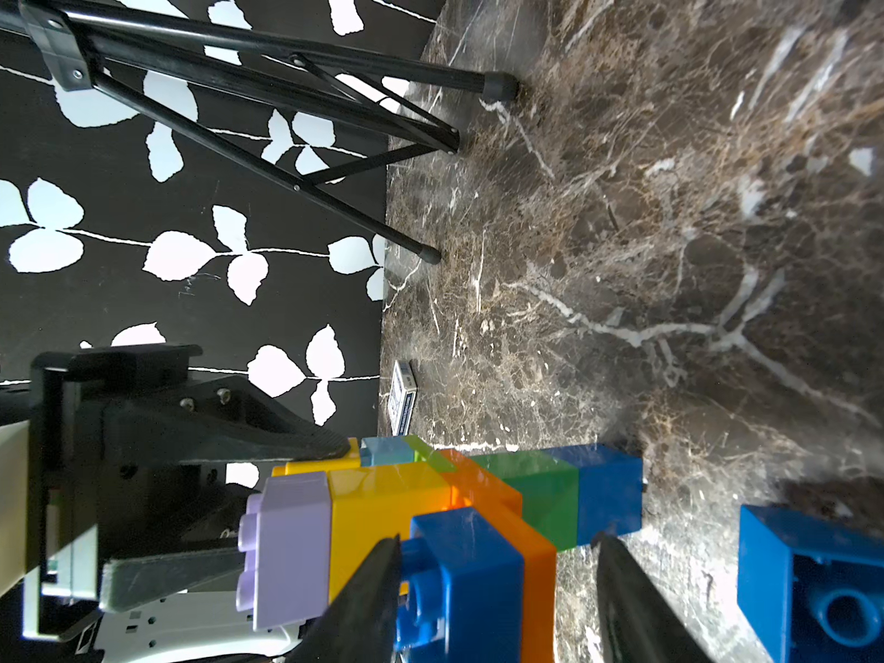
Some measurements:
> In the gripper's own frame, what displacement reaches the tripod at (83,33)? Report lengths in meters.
Left: 0.289 meters, up: 0.152 meters and forward: 0.258 meters.
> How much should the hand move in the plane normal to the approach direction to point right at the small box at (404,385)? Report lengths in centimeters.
Left: 12.7 centimeters and down: 19.5 centimeters.
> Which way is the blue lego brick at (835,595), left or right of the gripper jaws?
Right.
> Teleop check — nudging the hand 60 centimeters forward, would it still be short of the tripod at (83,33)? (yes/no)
No.
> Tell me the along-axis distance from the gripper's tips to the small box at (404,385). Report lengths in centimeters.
37.4 centimeters.
